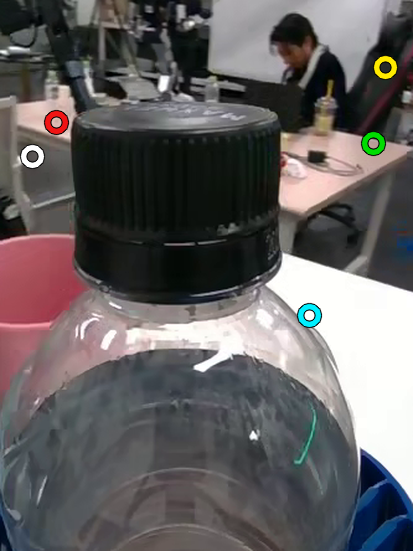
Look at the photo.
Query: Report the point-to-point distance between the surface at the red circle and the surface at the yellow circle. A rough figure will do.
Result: The estimated distance from the surface at the yellow circle to the surface at the red circle is 1.8 metres.
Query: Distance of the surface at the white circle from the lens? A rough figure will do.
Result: The surface at the white circle is at a depth of 4.2 metres.
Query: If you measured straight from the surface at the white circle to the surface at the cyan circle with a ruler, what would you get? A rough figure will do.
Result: distance from the surface at the white circle to the surface at the cyan circle is roughly 3.9 metres
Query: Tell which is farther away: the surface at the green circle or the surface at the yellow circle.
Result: Between the surface at the yellow circle and the surface at the green circle, the one that lies farther from the camera is the surface at the yellow circle.
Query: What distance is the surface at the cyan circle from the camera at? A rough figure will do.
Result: From the viewpoint of this photo, the surface at the cyan circle is 0.8 metres away.
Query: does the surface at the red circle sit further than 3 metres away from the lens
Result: no
